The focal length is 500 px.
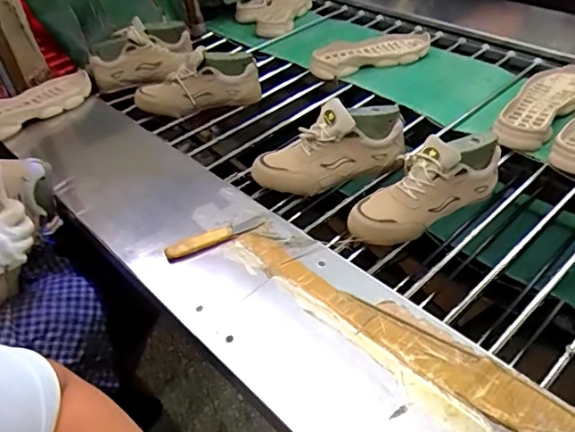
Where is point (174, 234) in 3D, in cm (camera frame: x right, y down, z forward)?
(-18.6, 3.0, 83.3)

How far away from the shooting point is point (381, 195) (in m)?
0.817

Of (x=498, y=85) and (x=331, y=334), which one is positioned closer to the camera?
(x=331, y=334)

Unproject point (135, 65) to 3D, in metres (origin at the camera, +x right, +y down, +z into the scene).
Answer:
(-0.352, -0.347, 1.172)

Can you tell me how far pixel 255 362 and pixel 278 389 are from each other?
0.169 ft

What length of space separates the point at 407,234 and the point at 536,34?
0.905 metres

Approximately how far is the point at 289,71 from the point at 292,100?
119 millimetres

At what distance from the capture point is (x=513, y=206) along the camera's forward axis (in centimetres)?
127.3

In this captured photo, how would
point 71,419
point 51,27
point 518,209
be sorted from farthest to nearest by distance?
point 518,209, point 51,27, point 71,419

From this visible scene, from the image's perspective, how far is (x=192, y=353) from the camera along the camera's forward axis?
145.7 centimetres

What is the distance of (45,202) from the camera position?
3.005 ft

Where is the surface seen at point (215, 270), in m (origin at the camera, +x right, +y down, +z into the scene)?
(-0.111, 0.083, 0.779)

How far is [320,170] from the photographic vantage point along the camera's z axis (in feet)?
2.952

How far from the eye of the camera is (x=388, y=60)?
126.3 cm

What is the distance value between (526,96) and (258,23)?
75.9 centimetres

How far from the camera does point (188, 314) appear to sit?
0.716 meters

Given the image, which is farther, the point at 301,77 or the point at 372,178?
the point at 301,77

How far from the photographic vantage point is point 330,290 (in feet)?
2.360

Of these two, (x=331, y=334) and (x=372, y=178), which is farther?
(x=372, y=178)

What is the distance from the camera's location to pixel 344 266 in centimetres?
75.2

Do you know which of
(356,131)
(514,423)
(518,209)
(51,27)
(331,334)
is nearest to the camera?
(514,423)

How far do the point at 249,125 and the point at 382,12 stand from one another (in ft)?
2.125

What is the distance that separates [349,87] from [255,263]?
604 mm
